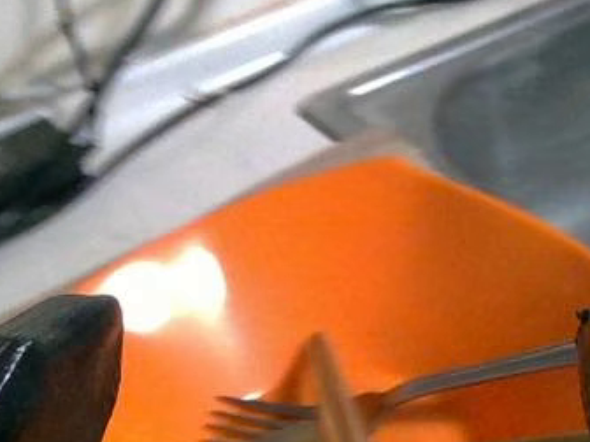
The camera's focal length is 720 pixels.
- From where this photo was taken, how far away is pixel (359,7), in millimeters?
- approximately 526 mm
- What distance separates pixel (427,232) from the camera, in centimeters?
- approximately 25.6 cm
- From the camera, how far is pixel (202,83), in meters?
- approximately 0.485 m
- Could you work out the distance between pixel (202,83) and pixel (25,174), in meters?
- approximately 0.136 m
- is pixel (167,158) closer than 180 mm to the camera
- no
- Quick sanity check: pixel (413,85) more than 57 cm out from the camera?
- no
